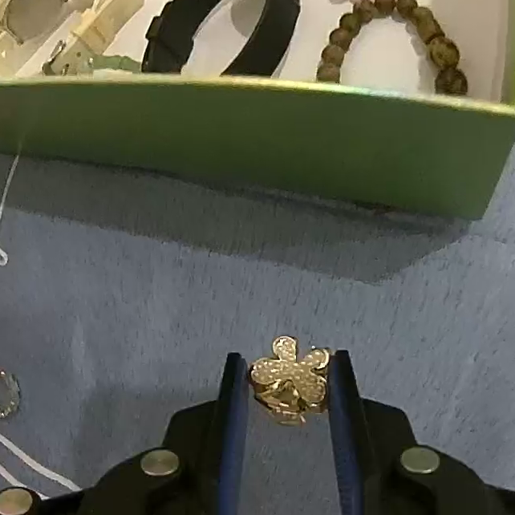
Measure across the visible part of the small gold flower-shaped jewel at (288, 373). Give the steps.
Actual size ≈ 2.4 cm
Edge pixels: (283, 425), (293, 338)
Size in the image = √((293 − 283)² + (425 − 338)²) = 88 px
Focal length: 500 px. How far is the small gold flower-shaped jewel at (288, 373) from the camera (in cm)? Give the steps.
Distance = focal length × actual size / size in the image = 500 × 2.4 / 88 = 13.6 cm
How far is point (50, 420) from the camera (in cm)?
17.5
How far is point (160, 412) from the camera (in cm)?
16.5
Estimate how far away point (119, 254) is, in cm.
18.0
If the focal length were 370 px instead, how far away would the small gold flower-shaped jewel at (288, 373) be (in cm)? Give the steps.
Distance = focal length × actual size / size in the image = 370 × 2.4 / 88 = 10.1 cm
